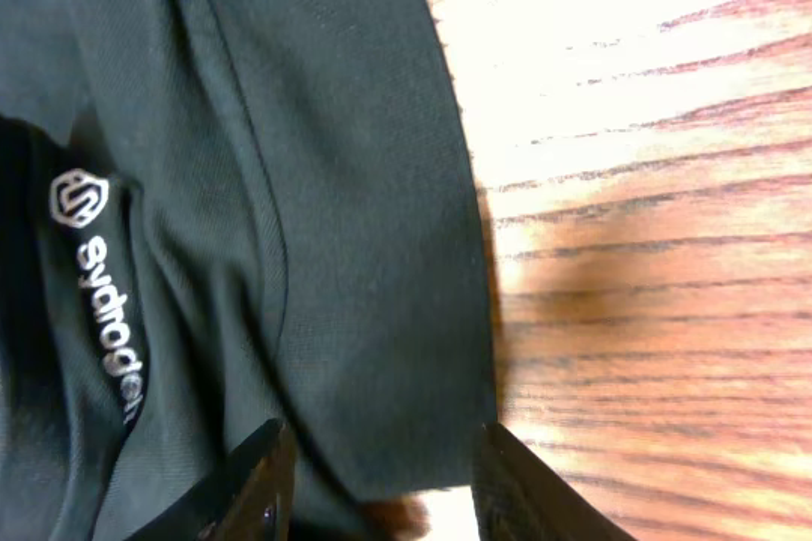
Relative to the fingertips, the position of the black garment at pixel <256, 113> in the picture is higher.
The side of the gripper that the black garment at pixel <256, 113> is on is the left.
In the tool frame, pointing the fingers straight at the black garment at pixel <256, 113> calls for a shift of 1 inch left and 2 inches up.
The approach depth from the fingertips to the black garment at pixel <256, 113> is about 3 inches.
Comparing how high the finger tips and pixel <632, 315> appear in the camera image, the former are lower.
